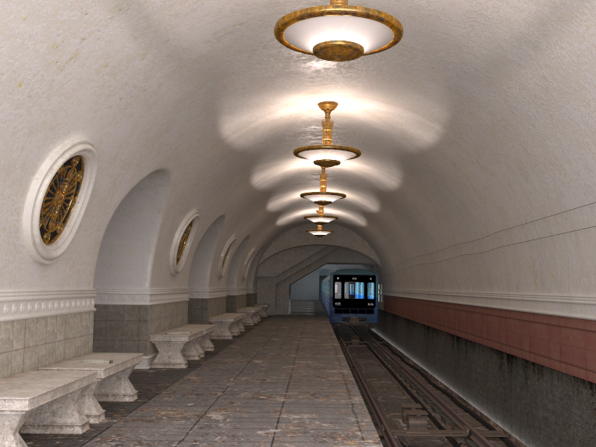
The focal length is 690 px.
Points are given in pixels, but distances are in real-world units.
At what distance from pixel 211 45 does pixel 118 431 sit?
12.4ft

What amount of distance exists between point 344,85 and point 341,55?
4.07 meters

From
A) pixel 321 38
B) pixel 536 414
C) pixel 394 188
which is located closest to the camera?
pixel 321 38

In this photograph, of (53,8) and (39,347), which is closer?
(53,8)

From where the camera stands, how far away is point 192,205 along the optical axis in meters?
12.1

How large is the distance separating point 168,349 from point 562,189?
20.9ft

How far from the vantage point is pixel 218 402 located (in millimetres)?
7674

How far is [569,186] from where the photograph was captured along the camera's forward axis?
7.40 metres

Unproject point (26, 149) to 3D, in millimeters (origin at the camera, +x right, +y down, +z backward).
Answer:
(-2160, -590, -5617)

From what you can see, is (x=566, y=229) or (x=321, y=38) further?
(x=566, y=229)

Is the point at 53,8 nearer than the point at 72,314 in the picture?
Yes

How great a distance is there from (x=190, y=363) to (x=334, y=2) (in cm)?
760

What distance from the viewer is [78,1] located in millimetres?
4919

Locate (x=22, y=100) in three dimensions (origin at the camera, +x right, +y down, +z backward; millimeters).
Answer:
(-2025, -905, -5182)

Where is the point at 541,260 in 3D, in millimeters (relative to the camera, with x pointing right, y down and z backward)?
(3194, 480, -8943)

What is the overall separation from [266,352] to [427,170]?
183 inches

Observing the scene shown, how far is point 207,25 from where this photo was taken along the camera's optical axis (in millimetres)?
6523

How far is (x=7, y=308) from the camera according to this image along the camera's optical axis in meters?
5.83

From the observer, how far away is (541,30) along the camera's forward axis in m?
5.78

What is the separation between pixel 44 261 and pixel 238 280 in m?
16.8

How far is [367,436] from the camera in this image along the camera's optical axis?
596 cm

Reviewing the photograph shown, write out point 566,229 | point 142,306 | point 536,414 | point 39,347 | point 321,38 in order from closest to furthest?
point 321,38
point 39,347
point 566,229
point 536,414
point 142,306

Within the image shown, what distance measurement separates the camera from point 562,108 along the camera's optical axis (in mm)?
6561
